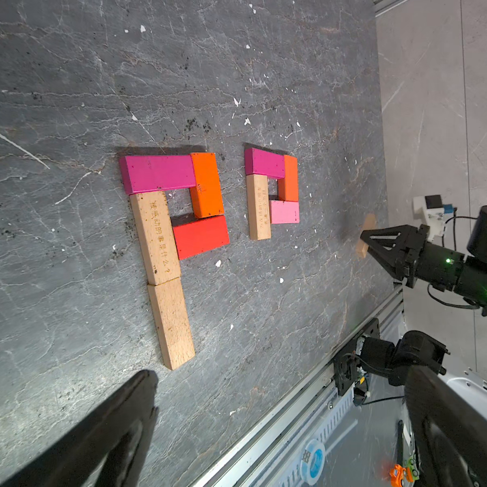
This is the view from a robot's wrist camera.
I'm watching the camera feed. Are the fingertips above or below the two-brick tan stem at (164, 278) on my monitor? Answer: below
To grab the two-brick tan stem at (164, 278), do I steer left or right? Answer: left
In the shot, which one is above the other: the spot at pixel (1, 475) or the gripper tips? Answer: the gripper tips
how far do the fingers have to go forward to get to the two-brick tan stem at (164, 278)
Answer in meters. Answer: ~0.131 m
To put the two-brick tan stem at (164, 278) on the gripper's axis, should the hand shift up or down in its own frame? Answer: down
